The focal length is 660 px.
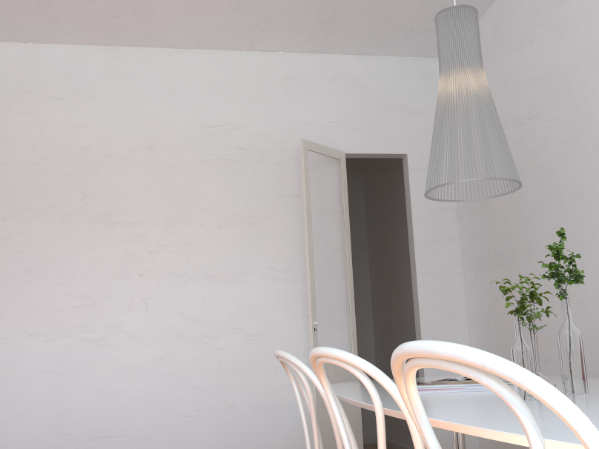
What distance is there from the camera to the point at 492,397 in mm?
1654

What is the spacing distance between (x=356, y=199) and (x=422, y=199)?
89.5 inches

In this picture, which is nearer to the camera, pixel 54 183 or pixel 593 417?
pixel 593 417

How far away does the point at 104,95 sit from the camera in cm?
421

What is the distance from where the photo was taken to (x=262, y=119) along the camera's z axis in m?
4.36

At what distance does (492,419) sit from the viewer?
1.19 metres

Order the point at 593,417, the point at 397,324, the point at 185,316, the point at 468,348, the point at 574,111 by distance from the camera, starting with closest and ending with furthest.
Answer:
the point at 468,348, the point at 593,417, the point at 574,111, the point at 185,316, the point at 397,324

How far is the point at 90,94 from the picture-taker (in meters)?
4.19

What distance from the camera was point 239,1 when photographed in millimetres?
3815

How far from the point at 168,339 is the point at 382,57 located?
2.40 metres

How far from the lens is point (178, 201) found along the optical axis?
13.6 feet

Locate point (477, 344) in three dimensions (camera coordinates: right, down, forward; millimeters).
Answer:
(1143, 771, 4210)

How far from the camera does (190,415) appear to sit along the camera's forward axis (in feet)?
12.9

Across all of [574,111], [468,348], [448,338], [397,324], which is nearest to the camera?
[468,348]

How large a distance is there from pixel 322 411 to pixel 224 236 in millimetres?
1234

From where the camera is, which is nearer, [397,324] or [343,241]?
[343,241]

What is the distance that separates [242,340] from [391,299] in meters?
2.19

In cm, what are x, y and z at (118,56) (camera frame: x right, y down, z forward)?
(-116, -108, 427)

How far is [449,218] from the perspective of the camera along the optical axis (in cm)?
446

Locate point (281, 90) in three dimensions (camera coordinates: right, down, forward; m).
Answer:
(-0.12, -0.90, 4.42)

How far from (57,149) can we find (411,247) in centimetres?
236

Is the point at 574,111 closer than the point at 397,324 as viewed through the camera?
Yes

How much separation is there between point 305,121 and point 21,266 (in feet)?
6.54
